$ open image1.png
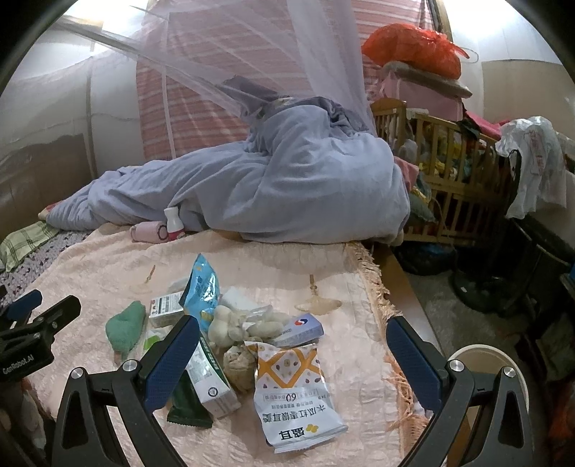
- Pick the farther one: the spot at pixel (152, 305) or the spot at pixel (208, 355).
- the spot at pixel (152, 305)
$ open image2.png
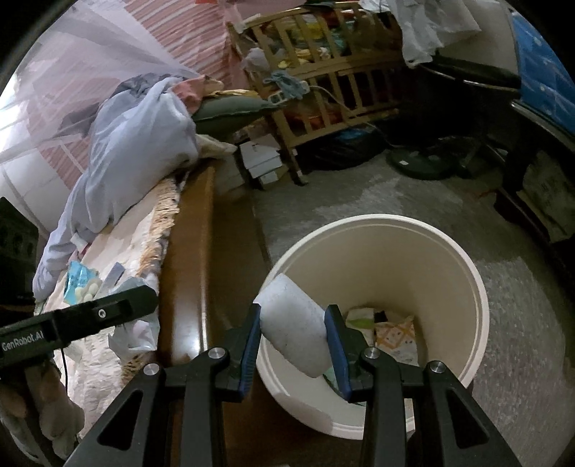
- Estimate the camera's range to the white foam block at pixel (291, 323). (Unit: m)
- 0.109 m
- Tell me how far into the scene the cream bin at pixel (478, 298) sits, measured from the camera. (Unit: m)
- 0.167 m
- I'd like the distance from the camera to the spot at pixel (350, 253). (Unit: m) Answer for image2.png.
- 0.319 m
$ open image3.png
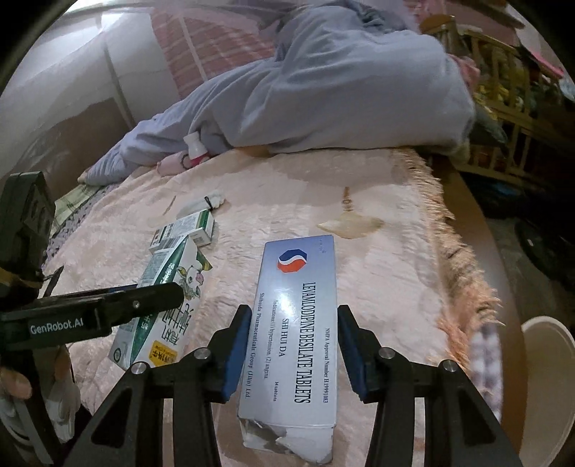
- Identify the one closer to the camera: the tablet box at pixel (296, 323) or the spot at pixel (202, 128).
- the tablet box at pixel (296, 323)
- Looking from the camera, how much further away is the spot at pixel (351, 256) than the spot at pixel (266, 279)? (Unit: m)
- 0.083 m
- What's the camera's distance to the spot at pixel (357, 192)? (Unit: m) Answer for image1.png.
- 0.361 m
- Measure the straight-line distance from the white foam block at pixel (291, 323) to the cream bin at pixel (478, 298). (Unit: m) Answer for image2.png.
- 0.207 m
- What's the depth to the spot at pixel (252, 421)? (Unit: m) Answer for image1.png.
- 0.187 m
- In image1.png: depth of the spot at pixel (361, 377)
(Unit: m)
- 0.219 m
